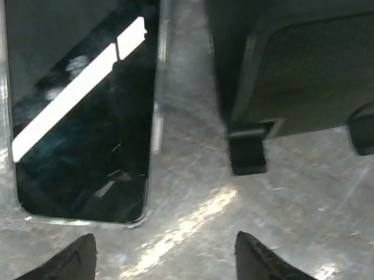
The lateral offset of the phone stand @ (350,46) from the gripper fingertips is 4.6 cm to the right.
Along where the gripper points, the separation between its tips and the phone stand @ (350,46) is 0.6 cm.
